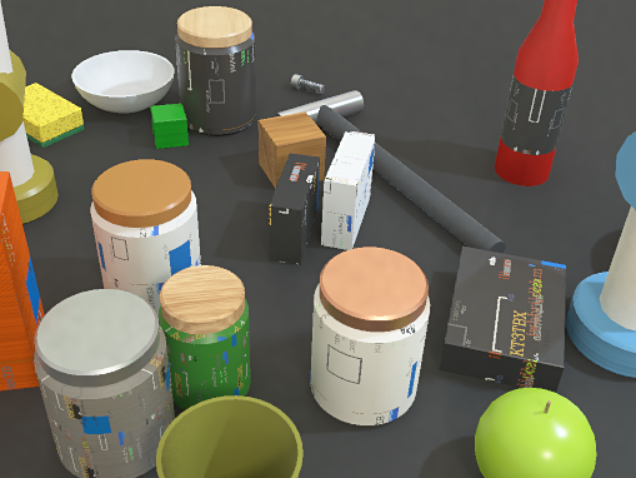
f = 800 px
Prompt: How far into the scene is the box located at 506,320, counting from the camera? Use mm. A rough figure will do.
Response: 651

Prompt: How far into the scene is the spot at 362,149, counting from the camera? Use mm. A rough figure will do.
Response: 764

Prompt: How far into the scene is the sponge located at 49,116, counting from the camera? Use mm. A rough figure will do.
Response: 882

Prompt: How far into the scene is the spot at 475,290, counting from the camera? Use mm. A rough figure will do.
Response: 678

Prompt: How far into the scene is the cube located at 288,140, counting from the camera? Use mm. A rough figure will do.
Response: 813

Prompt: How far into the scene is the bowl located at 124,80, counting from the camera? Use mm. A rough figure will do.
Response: 995

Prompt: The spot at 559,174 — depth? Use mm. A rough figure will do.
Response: 882

